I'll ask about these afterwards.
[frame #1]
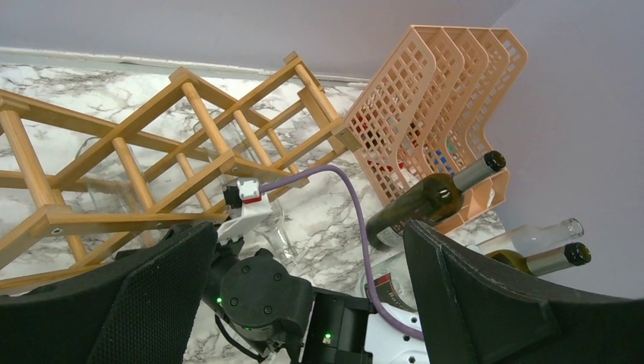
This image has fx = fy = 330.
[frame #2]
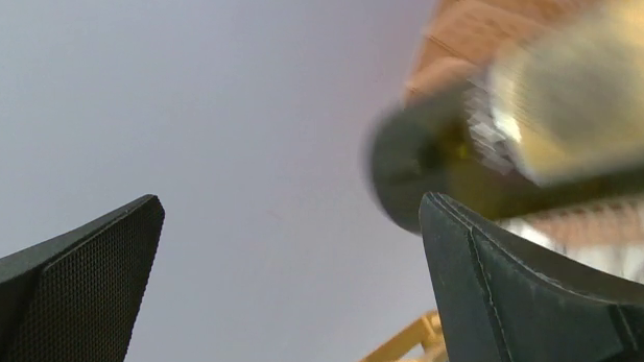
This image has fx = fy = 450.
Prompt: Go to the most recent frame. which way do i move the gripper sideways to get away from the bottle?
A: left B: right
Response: A

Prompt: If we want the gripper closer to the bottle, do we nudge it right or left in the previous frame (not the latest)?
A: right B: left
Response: A

